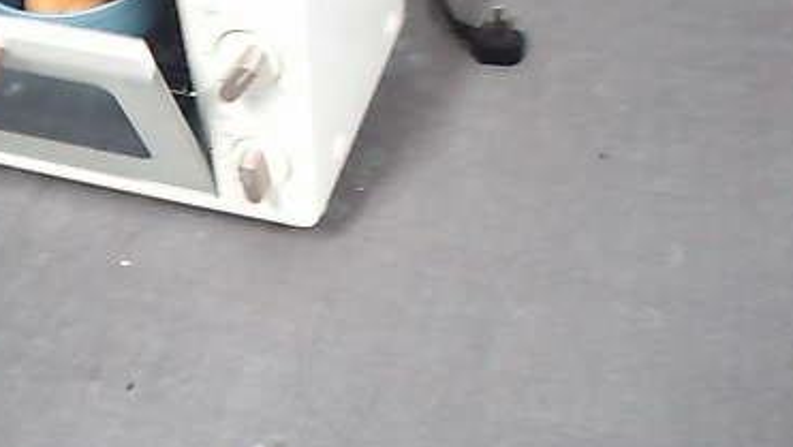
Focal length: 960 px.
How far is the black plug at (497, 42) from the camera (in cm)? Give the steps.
Real size ≈ 3.9 cm
Edges: (480, 23), (515, 63)
Size in the image = √((515 - 480)² + (63 - 23)²) = 53 px
Distance = focal length × real size / size in the image = 960 × 3.9 / 53 = 70.6 cm
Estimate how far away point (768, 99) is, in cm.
66.0
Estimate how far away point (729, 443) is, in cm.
51.2
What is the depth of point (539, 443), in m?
0.522
